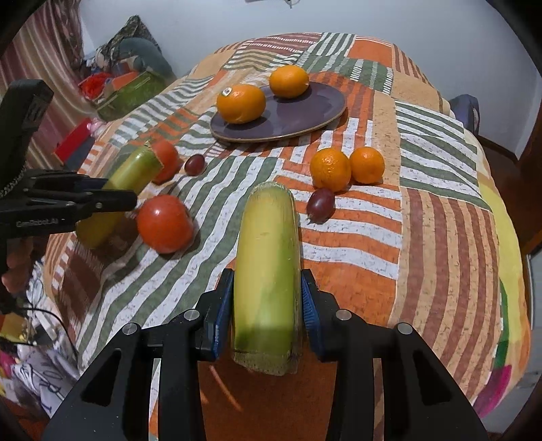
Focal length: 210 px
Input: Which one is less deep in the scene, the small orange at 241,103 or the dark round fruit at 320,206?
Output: The dark round fruit
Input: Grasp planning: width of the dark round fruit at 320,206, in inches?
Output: 0.8 inches
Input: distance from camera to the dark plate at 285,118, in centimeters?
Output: 24.9 centimeters
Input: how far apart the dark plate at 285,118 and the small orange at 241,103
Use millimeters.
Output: 60 millimeters
